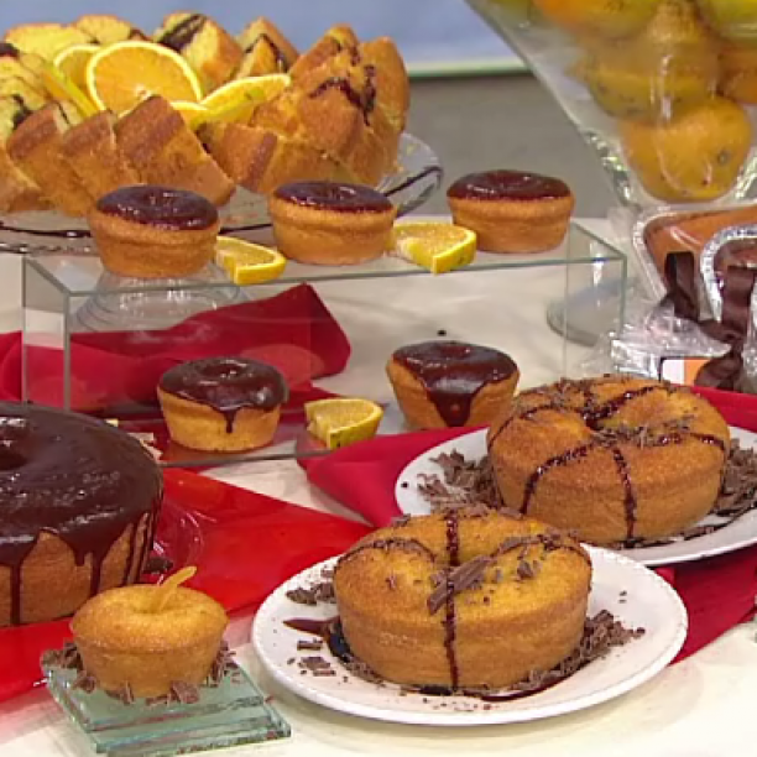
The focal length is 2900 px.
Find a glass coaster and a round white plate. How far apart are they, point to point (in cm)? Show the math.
Glass coaster: pixel (168, 720), depth ≈ 136.7 cm
Round white plate: pixel (468, 711), depth ≈ 137.9 cm
Difference in the image plane ≈ 14.2 cm
Depth difference = 137.9 − 136.7 = 1.2 cm
Total distance = √(difference in the image plane² + depth difference²) = √(14.2² + 1.2²) = 14.3 cm
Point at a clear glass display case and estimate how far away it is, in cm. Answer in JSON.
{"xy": [301, 327], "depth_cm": 191.8}
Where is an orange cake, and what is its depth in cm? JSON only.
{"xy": [463, 600], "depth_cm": 138.9}
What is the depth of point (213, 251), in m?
1.780
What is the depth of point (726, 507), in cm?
159.2
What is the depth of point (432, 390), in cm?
177.1
